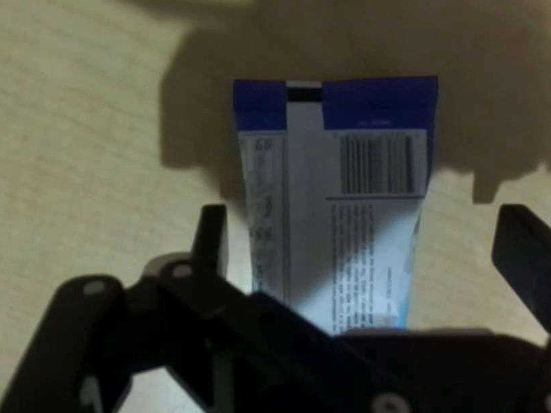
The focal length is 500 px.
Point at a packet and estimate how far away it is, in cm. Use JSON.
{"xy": [335, 136], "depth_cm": 17.2}
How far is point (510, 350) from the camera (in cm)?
9.3
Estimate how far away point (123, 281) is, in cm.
19.3
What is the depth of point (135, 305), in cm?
11.1
